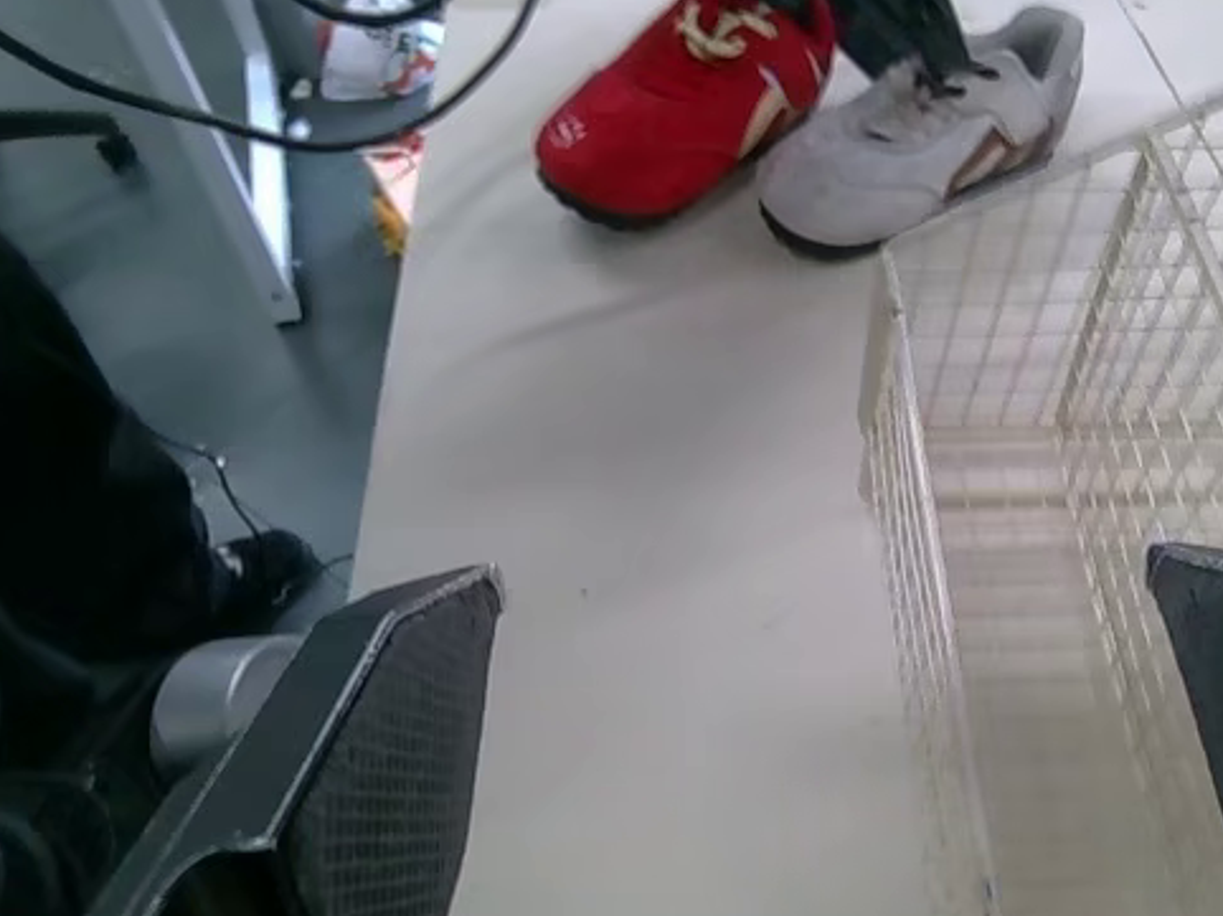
(1) If I push the small white shoe at (879,161) from its left side, will it move away from the centre or toward the centre of the photo?
Solution: Away from the centre
(2) For someone behind the camera facing the same way, is the small white shoe at (879,161) on their left-hand side?
Solution: No
